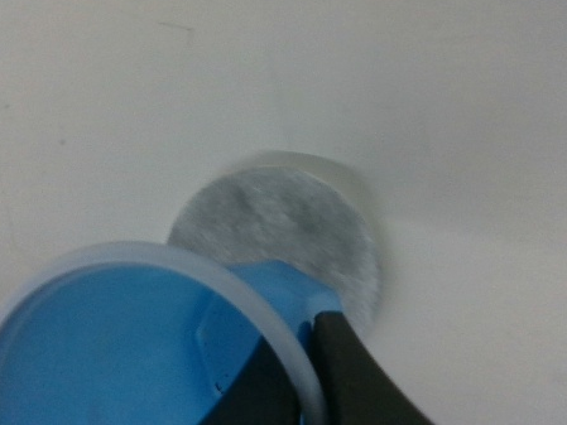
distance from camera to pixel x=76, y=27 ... 24.8 cm
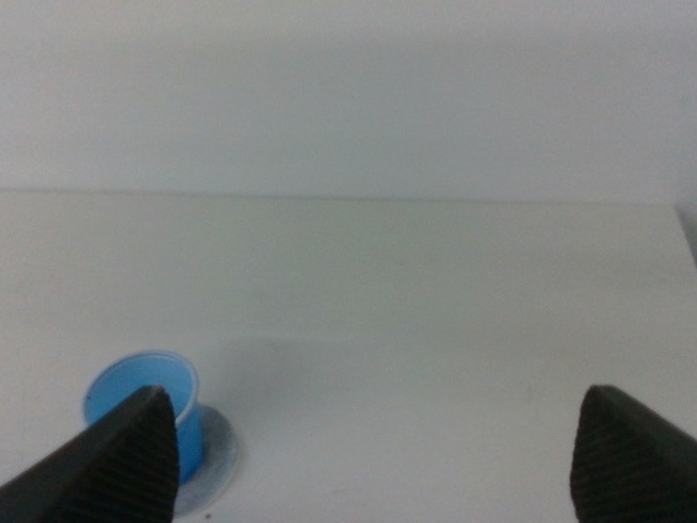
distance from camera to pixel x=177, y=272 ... 60.0 cm
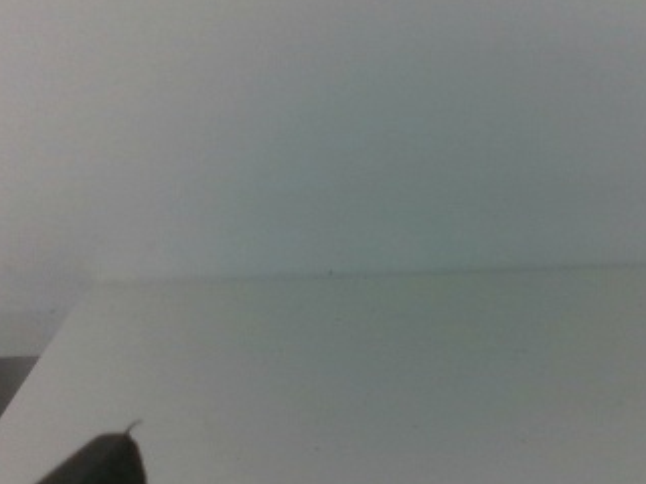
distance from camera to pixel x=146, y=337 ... 59.6 cm
